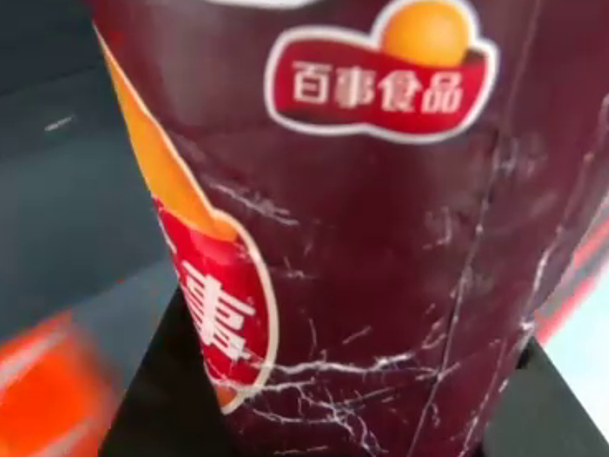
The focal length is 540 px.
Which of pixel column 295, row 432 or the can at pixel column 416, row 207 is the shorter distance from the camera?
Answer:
can at pixel column 416, row 207
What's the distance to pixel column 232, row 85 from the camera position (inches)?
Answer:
1.5
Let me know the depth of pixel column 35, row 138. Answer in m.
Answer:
0.414
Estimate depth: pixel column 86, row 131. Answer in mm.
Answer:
445
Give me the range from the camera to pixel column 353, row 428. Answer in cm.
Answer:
6.2
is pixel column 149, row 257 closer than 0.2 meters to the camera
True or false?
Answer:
false
